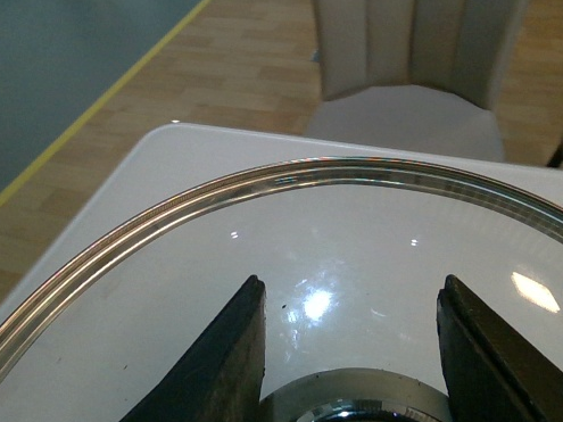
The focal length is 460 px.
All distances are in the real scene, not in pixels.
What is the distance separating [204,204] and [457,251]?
0.097 meters

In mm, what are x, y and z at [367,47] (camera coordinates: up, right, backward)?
(426, 225, -1152)

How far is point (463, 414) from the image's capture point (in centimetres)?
8.2

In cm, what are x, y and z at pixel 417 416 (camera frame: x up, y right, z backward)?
(-3.6, 2.4, -7.8)

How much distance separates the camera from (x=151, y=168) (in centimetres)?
60.8

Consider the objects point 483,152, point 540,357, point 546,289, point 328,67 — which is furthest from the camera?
point 328,67

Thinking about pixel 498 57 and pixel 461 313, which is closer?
pixel 461 313

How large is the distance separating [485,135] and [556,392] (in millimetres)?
1063

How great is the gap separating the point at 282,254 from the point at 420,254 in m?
0.054

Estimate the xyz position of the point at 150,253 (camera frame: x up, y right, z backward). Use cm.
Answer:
(-1.5, -4.8, -17.0)

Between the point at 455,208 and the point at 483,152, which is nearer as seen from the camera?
the point at 455,208

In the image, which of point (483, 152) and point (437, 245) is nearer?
point (437, 245)

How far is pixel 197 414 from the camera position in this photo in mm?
64

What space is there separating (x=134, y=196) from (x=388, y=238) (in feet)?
1.505

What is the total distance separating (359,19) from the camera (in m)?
1.095

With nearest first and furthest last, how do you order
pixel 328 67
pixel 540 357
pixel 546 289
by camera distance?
pixel 540 357
pixel 546 289
pixel 328 67

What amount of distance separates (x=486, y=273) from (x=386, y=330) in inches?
1.72

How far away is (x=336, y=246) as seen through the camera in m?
0.181

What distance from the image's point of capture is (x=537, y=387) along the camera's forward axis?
6.6 cm

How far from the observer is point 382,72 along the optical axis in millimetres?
1194

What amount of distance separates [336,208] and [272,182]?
27 millimetres

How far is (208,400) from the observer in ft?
0.218

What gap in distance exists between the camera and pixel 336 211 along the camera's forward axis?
17.9 centimetres
